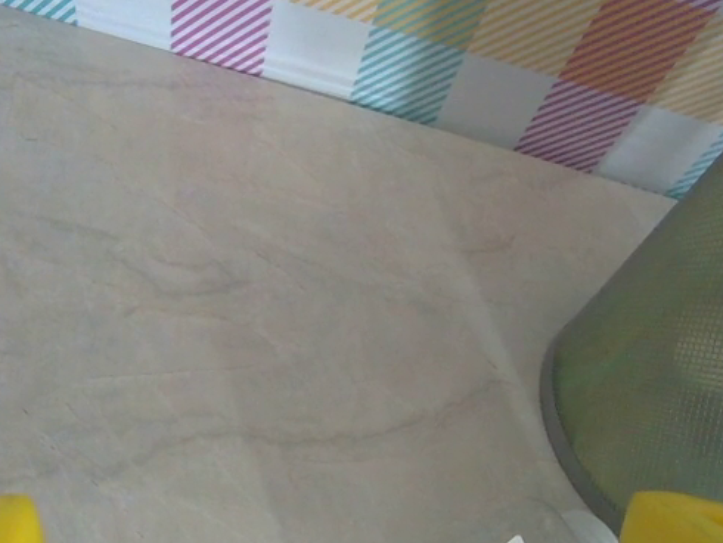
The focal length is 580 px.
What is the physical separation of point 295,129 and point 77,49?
0.209m

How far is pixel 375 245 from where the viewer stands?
46.9 centimetres

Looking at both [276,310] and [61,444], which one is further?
[276,310]

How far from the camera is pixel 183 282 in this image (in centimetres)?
40.0

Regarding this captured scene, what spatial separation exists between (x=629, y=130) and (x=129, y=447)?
0.524 metres

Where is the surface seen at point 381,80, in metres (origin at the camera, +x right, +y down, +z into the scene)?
(0.018, -0.179, 0.556)

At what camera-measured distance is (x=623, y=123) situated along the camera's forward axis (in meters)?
0.574

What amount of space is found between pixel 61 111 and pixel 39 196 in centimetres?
9.5

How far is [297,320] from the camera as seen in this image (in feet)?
1.334

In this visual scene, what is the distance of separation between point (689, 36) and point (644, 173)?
14.5 cm

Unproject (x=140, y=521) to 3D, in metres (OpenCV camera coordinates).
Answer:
(-0.120, 0.137, 0.301)

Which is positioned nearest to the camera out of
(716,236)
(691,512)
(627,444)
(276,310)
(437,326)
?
(691,512)

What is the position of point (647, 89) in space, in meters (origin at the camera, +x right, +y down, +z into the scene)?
(0.257, -0.164, 0.546)

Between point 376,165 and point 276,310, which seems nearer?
point 276,310

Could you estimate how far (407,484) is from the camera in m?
0.356

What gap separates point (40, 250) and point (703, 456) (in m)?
0.420

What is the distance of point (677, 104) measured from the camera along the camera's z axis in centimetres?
55.6

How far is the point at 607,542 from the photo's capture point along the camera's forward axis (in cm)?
32.3

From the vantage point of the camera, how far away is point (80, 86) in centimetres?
48.7

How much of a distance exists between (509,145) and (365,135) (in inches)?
6.14

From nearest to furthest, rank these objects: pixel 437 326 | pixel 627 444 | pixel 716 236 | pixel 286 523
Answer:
pixel 716 236 → pixel 286 523 → pixel 627 444 → pixel 437 326

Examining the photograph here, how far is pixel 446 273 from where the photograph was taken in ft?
1.546
